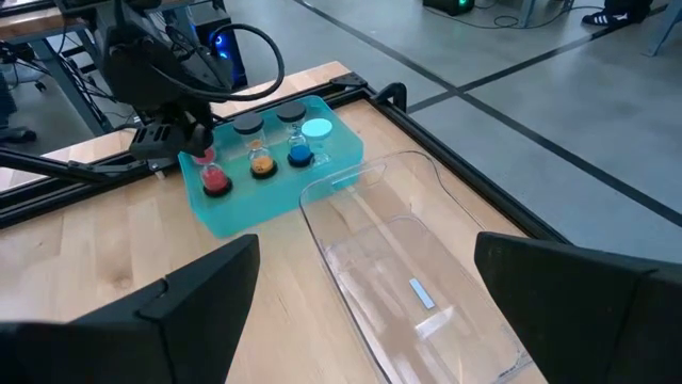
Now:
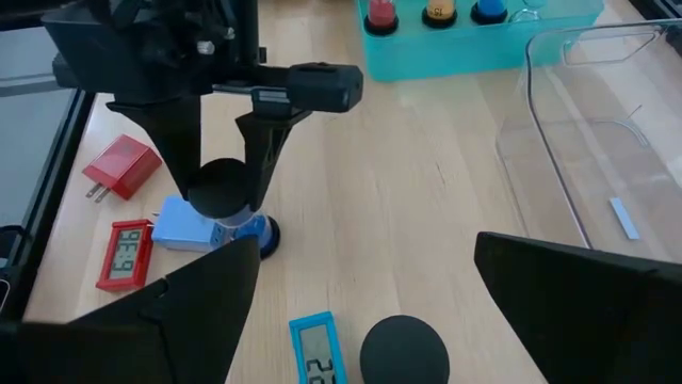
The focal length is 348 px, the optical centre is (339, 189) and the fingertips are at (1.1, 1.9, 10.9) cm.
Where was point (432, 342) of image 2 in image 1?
out of view
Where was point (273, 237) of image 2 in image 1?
out of view
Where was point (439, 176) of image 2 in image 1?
[282, 307]
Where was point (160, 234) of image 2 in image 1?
out of view
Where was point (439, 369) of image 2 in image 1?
out of view
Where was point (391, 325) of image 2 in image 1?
out of view
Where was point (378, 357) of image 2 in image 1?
out of view
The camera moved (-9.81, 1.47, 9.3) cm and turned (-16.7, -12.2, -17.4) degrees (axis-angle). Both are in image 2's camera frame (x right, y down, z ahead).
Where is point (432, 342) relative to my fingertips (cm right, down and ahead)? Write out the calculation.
Match in image 1: out of view, so can't triangulate
Estimated depth ≈ 18.4 cm
Right of the camera = (x - centre x) × depth / focal length = (432 - 339) × 18.4 / 348 = 4.9 cm
Down from the camera = (y - centre y) × depth / focal length = (342 - 189) × 18.4 / 348 = 8.1 cm
Offset = (right, down, depth) - fingertips = (4.9, 8.1, 18.4) - (1.1, 1.9, 10.9) = (3.8, 6.2, 7.5) cm
Between the fingers? no
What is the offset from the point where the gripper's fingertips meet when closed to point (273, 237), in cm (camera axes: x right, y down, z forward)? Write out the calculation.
Match in image 1: out of view, so can't triangulate
Estimated depth ≈ 31.9 cm
Right of the camera = (x - centre x) × depth / focal length = (273 - 339) × 31.9 / 348 = -6.0 cm
Down from the camera = (y - centre y) × depth / focal length = (237 - 189) × 31.9 / 348 = 4.4 cm
Offset = (right, down, depth) - fingertips = (-6.0, 4.4, 31.9) - (1.1, 1.9, 10.9) = (-7.1, 2.5, 21.0) cm
Between the fingers? no
